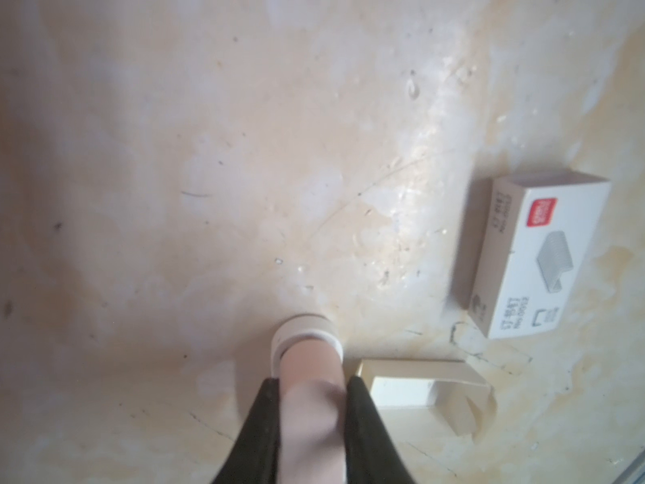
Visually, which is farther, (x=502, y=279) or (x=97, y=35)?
(x=502, y=279)

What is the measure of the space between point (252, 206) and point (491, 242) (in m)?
0.083

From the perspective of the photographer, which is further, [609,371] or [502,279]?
[609,371]

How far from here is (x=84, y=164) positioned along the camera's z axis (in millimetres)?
68

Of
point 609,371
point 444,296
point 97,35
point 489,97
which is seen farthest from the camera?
point 609,371

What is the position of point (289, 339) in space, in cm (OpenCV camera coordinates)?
(-1.2, 3.2, 9.6)

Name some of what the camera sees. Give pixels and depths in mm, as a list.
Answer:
- pale pink stapler (309, 360): 86 mm
- open cream card sleeve (422, 373): 118 mm
- white staple box (540, 255): 91 mm

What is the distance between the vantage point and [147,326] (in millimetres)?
91

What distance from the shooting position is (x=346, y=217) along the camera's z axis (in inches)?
3.50

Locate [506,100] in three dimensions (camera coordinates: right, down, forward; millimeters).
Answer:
(55, -40, 83)

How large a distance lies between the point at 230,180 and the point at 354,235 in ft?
0.139

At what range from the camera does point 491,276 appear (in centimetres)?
9.9

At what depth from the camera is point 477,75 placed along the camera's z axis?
78mm

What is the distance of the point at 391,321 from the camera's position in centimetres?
11.2

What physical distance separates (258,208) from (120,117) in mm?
40

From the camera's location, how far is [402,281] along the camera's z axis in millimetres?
104

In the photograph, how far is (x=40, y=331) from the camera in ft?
0.278

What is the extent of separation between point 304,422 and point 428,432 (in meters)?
0.103
